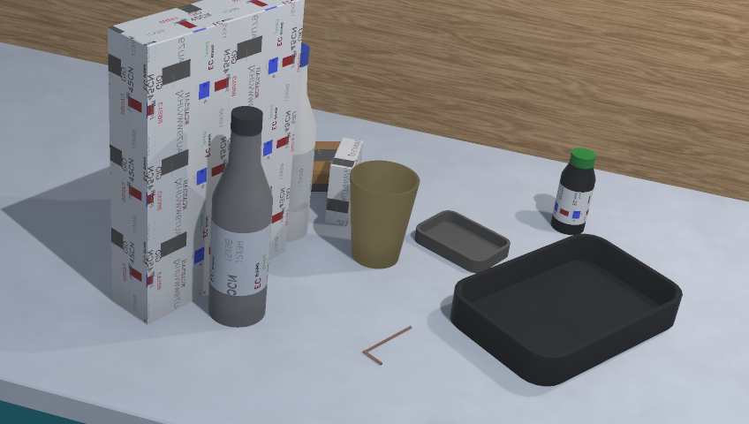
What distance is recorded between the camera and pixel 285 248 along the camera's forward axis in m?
1.283

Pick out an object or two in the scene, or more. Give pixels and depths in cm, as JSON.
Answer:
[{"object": "tray", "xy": [462, 241], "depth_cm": 133.1}]

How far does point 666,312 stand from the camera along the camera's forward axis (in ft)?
3.946

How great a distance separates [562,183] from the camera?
135.5 cm

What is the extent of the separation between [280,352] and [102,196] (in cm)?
35.6

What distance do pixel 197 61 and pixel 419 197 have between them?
0.457m

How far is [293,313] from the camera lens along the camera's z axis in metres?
1.179

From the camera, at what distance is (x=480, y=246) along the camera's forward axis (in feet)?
4.349

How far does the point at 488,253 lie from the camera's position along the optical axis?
4.311 ft

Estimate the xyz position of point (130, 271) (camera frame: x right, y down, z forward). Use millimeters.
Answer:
(-246, 60, 1121)

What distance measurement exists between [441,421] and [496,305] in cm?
20.8

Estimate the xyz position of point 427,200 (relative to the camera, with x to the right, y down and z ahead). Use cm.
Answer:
(6.8, -1.5, 141.4)

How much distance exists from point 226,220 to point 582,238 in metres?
0.449

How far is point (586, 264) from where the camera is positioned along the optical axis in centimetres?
131.7

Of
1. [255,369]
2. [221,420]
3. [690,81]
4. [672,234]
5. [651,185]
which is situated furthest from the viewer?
[690,81]

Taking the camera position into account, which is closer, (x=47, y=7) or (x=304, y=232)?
(x=304, y=232)

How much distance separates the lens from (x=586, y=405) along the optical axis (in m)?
1.099

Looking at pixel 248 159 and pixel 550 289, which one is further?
pixel 550 289
